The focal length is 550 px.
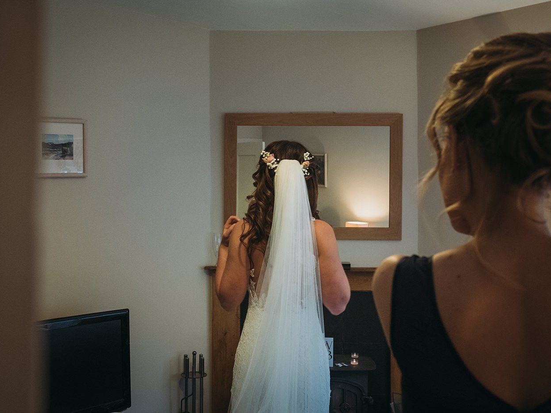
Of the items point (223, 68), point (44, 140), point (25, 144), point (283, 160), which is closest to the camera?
point (25, 144)

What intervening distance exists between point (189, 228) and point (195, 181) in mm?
317

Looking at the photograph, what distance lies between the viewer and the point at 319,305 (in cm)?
252

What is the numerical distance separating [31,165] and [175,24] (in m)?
3.59

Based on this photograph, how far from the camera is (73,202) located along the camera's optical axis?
318 centimetres

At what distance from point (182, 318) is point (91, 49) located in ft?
5.84

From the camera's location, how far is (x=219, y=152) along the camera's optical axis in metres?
3.78

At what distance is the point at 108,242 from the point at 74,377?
82cm

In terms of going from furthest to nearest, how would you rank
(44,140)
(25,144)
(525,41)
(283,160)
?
1. (44,140)
2. (283,160)
3. (525,41)
4. (25,144)

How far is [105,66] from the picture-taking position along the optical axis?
331 centimetres

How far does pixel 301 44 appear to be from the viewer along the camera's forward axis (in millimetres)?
3798

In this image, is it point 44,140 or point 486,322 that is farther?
point 44,140

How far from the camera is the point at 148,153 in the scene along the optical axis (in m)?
3.50

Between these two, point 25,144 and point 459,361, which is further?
point 459,361

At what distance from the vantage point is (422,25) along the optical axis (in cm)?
369

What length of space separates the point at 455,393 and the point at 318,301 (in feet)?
6.07

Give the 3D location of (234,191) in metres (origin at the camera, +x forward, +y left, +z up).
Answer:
(3.75, 0.28, 0.10)

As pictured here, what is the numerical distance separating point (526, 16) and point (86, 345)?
315cm

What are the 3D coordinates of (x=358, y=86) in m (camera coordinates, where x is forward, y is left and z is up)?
(3.78, -0.57, 0.83)

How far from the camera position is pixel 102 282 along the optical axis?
3.30 meters

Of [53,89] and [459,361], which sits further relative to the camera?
[53,89]

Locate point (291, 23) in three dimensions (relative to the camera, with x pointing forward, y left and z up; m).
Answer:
(3.64, -0.10, 1.21)

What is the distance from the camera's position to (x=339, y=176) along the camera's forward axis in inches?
147
